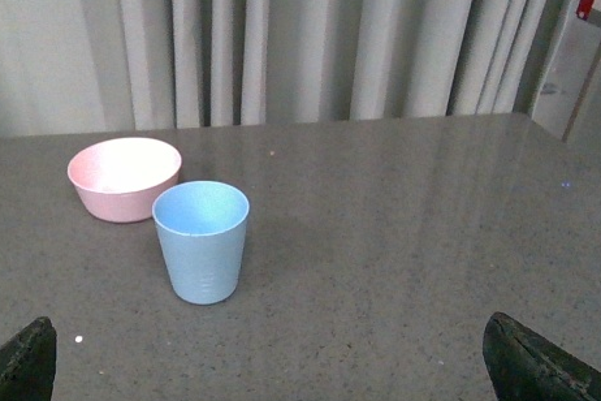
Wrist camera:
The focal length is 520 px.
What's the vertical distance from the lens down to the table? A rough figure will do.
30 centimeters
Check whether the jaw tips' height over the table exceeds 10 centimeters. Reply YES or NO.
YES
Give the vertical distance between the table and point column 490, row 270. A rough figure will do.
0 centimeters
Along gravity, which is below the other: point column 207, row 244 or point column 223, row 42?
point column 207, row 244
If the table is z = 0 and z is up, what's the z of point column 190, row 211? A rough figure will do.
6 centimeters
